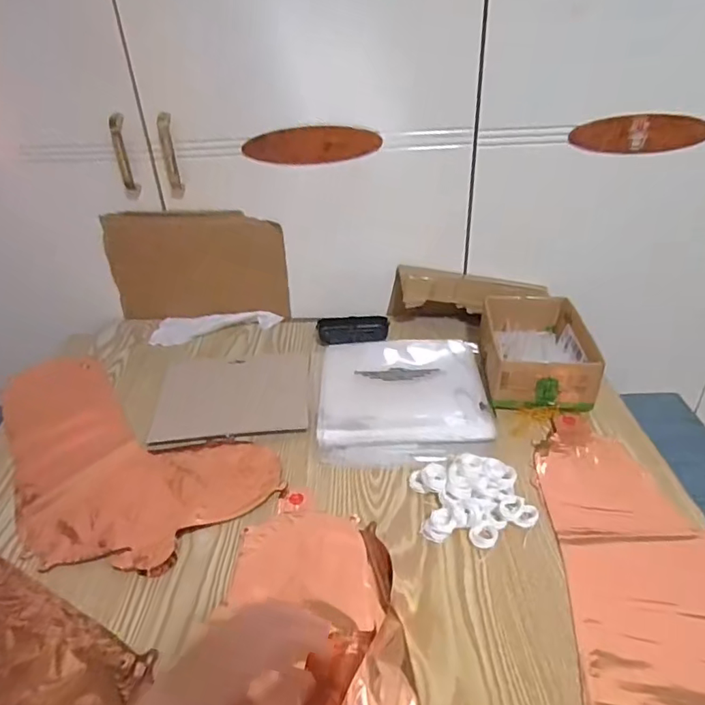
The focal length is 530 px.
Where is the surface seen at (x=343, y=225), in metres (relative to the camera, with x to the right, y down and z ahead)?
(-0.018, -0.245, 1.019)

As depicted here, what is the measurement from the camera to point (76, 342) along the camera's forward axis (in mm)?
852

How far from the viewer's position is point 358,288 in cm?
108.2

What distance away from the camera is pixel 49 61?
1.131 metres

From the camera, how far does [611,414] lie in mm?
658

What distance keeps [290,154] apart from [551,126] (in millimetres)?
382

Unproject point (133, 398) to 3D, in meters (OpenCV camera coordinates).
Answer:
(-0.299, 0.063, 0.720)

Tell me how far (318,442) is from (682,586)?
37.9cm

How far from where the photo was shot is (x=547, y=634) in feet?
1.421

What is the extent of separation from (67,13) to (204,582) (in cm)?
121.1

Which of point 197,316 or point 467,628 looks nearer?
point 467,628

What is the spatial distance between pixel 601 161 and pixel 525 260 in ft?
0.587

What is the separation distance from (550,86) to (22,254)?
3.711 ft

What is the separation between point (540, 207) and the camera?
0.827 m

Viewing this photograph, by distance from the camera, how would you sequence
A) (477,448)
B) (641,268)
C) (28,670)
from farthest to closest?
(641,268) > (477,448) > (28,670)

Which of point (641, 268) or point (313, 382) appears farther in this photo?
point (641, 268)

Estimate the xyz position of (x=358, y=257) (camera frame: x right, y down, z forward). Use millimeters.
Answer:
(12, -190, 1059)

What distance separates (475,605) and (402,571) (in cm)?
7.0

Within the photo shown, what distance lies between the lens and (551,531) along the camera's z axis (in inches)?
20.25

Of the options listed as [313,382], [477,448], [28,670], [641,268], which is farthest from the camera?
[641,268]

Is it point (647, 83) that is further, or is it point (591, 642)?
point (647, 83)

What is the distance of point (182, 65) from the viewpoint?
2.499ft

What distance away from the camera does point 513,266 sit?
872 millimetres
